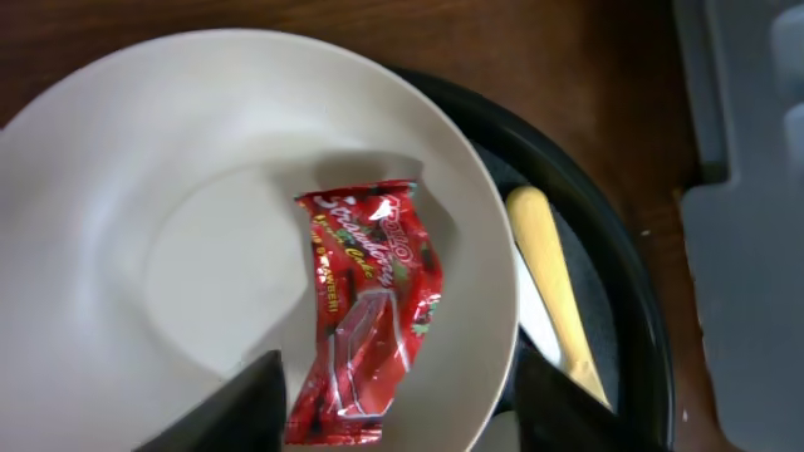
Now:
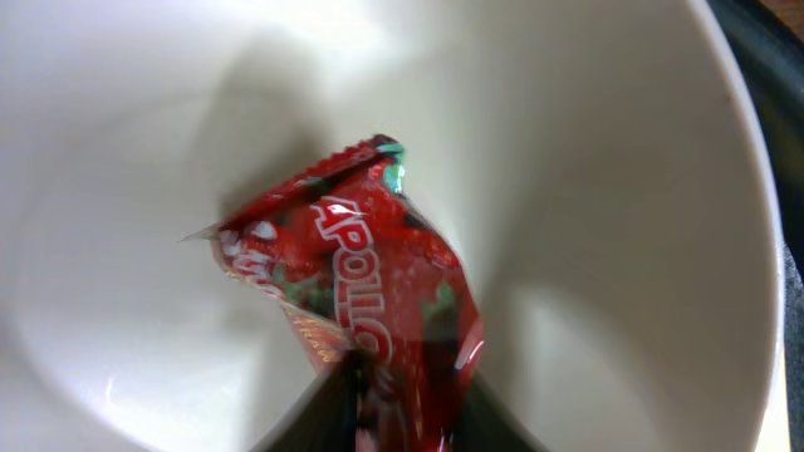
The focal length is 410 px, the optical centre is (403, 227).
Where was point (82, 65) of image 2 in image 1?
[195, 158]
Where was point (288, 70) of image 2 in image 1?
[295, 153]
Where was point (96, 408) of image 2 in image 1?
[186, 351]
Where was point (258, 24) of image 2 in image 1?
[280, 133]
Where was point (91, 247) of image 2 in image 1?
[189, 252]
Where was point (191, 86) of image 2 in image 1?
[246, 164]
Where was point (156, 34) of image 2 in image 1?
[232, 141]
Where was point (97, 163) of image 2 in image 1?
[195, 206]
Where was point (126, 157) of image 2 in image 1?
[210, 202]
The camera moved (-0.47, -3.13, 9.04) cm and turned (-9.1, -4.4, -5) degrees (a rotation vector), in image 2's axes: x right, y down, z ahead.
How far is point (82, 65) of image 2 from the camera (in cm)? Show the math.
In image 1: (195, 158)
Lens distortion: small
Without the rotation = (195, 158) rotated by (9.1, 4.4, 5) degrees = (235, 75)
Parallax in x = 235 - 82 = 153 px
Pixels from centre = 235 - 403 = -168 px
Depth = (focal length * move right - pixels from centre * move ahead) / parallax = (410 * (-0.47) - (-168) * 9.04) / 153 = (-192.7 - (-1518.72)) / 153 = 1326.02 / 153 = 8.7 cm
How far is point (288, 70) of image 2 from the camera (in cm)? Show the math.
In image 1: (295, 153)
Lens distortion: small
Without the rotation = (295, 153) rotated by (9.1, 4.4, 5) degrees = (334, 77)
Parallax in x = 334 - 288 = 46 px
Pixels from centre = 334 - 403 = -69 px
Depth = (focal length * move right - pixels from centre * move ahead) / parallax = (410 * (-0.47) - (-69) * 9.04) / 46 = (-192.7 - (-623.76)) / 46 = 431.06 / 46 = 9.4 cm
